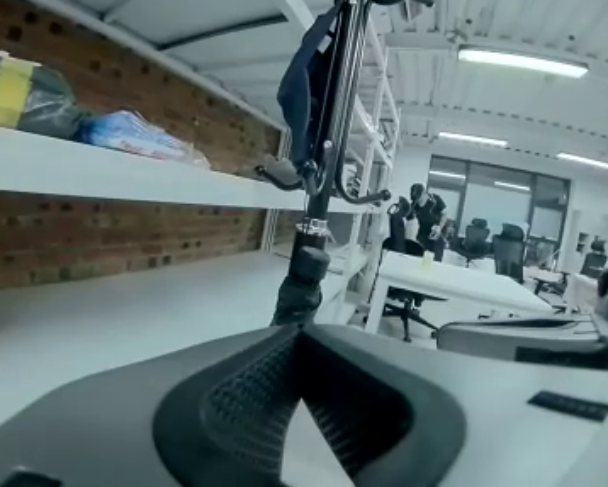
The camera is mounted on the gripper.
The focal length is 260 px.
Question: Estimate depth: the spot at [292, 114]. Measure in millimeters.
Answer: 346 mm from the camera.

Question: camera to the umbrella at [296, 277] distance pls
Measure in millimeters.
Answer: 322 mm, roughly.

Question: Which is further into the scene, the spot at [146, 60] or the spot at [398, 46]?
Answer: I think the spot at [398, 46].

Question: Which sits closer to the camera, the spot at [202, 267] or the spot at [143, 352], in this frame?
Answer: Pretty sure it's the spot at [143, 352].

